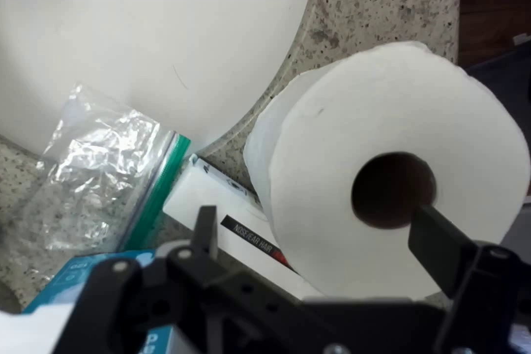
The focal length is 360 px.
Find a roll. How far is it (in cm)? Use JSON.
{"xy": [385, 136], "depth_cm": 17.5}
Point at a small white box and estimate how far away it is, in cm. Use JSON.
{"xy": [203, 187], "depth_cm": 25.5}
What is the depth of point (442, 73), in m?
0.169
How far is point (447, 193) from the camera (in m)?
0.184
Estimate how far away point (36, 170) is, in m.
0.286
